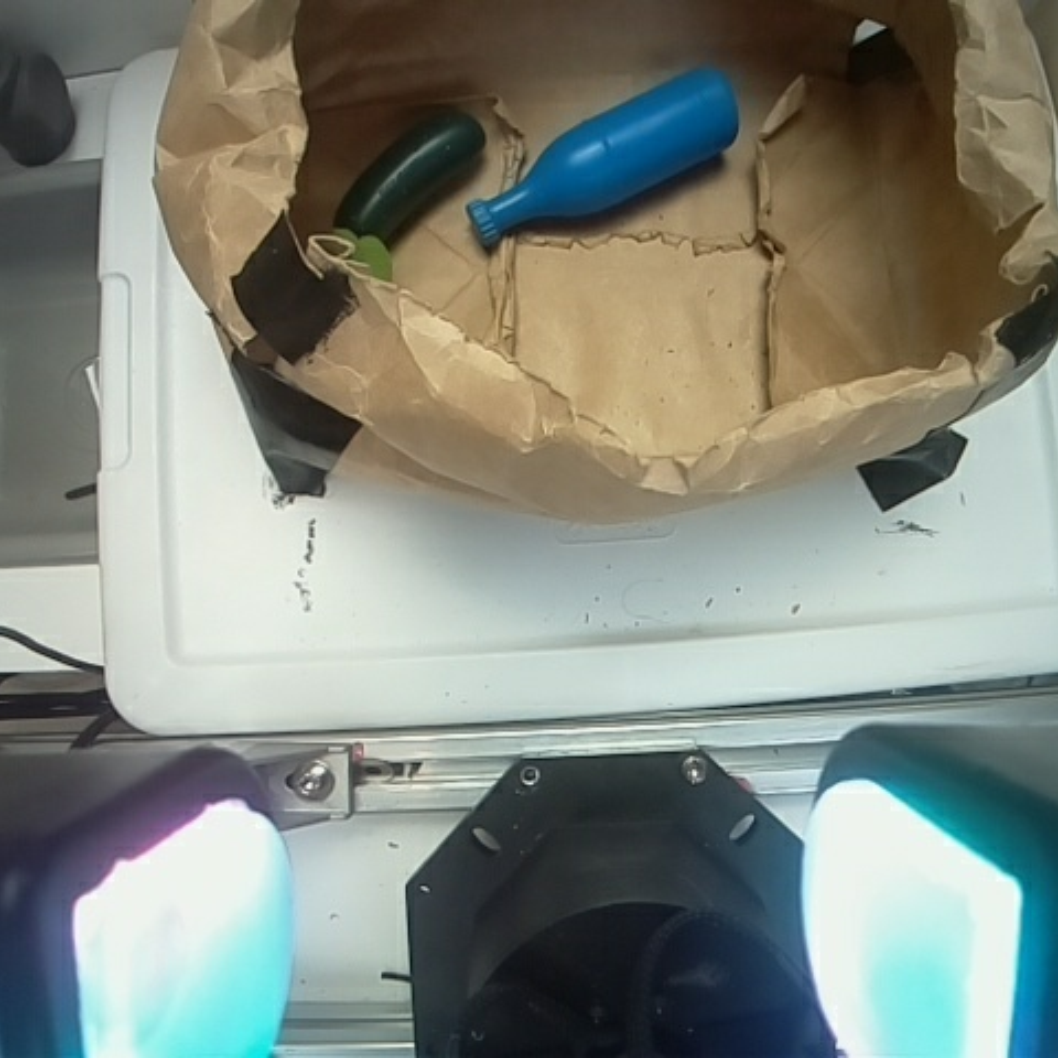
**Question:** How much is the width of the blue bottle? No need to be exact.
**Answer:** 3 cm.

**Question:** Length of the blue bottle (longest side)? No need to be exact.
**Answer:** 11 cm.

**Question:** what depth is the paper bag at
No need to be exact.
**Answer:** 29 cm.

